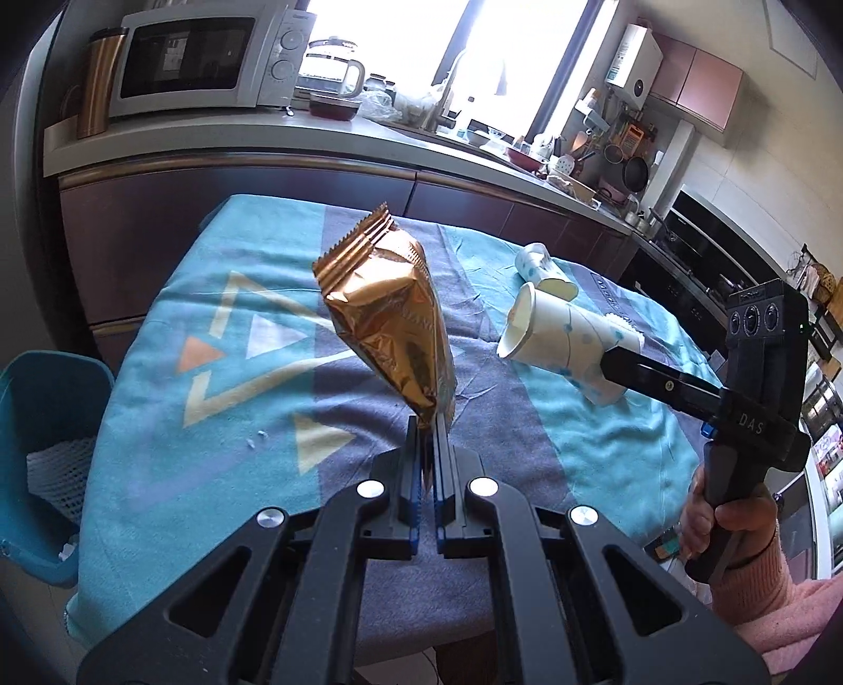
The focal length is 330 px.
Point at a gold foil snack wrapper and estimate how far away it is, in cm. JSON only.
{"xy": [379, 293], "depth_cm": 9.2}
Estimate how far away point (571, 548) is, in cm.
5.6
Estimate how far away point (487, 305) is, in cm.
33.8
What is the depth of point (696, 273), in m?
1.233
